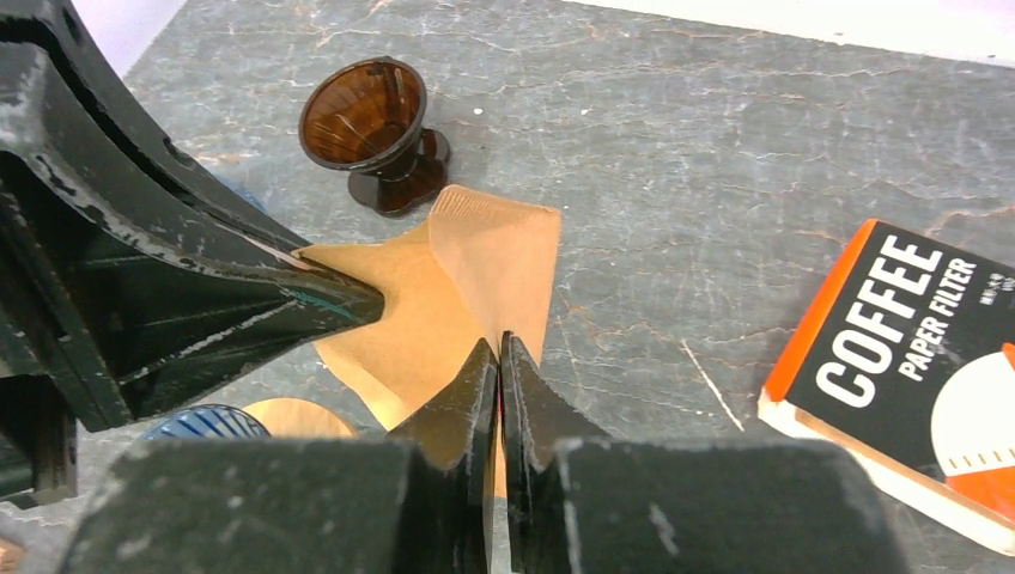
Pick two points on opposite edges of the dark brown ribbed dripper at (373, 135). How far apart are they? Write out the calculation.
Physical size ≈ 12.1 cm
Endpoints: (341, 71), (409, 207)
Size in the image = √((409 − 341)² + (207 − 71)²) = 152 px
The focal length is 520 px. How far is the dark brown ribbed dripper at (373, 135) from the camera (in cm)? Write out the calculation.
Depth = focal length × physical size ÷ size in the image = 520 × 12.1 ÷ 152 = 41.4 cm
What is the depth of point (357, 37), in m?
0.553
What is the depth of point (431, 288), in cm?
15.9
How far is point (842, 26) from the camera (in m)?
0.425
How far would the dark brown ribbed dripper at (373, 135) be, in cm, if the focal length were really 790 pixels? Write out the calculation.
Depth = focal length × physical size ÷ size in the image = 790 × 12.1 ÷ 152 = 62.9 cm
